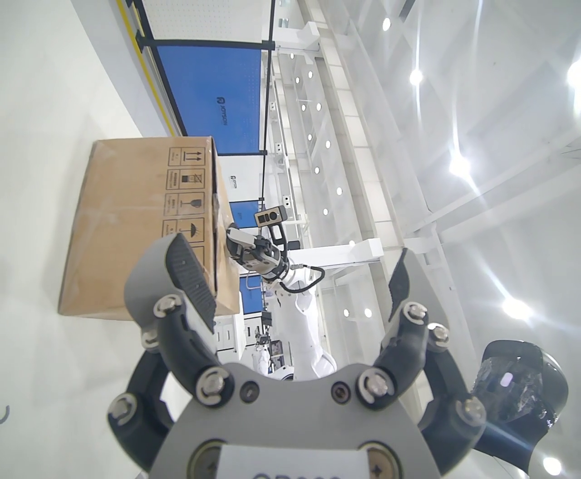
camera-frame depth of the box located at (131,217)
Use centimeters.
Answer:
Maybe 25.5 centimeters.
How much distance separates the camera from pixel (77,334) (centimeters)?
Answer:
About 23.5 centimeters from the camera.
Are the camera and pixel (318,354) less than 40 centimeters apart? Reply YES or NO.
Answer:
NO
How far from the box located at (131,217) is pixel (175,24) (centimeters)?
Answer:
Straight line: 239.7 centimeters.
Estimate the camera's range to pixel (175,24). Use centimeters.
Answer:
About 166.2 centimeters.
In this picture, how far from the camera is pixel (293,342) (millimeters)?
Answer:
It's 514 millimeters away.
